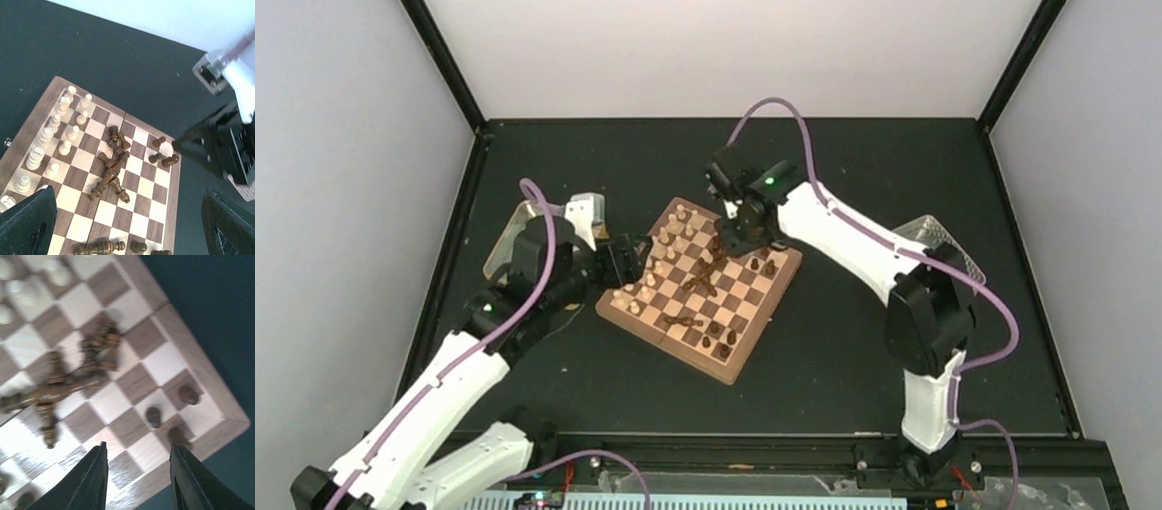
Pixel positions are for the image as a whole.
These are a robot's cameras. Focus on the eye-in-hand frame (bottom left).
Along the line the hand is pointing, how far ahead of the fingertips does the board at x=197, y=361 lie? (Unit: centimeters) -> 11.1 centimeters
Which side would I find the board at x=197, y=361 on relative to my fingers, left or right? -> right
